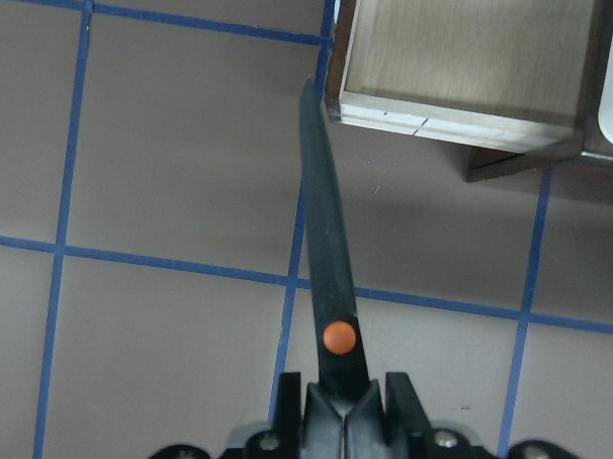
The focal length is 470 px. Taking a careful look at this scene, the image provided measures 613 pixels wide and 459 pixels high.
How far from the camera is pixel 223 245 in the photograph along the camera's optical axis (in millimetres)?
478

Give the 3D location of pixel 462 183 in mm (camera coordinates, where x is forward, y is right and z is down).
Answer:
(470, 157, -46)

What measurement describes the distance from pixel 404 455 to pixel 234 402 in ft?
1.287

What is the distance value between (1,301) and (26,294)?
0.092 ft

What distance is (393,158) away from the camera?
0.470 m

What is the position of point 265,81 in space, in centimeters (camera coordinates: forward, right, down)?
(46.9, -4.1, -14.8)

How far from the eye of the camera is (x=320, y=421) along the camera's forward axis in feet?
0.441

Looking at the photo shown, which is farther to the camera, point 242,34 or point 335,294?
point 242,34

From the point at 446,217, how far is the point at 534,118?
0.151 meters

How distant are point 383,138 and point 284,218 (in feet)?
0.422

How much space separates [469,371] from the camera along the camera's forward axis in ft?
1.570

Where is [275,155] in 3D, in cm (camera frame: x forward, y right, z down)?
(47.3, -3.1, -7.5)

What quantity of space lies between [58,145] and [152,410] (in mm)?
291

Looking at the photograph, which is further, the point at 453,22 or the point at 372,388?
the point at 453,22

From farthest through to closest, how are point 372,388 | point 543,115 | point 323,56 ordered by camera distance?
point 323,56
point 543,115
point 372,388

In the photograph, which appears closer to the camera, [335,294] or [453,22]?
[335,294]

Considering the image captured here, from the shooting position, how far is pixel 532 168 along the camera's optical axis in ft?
1.049

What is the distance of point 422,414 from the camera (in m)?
0.128

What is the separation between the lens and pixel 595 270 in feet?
1.547

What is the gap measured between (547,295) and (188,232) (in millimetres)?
371

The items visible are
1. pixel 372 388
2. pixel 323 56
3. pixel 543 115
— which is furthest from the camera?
pixel 323 56

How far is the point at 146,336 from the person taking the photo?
484 mm

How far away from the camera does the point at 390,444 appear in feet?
0.445
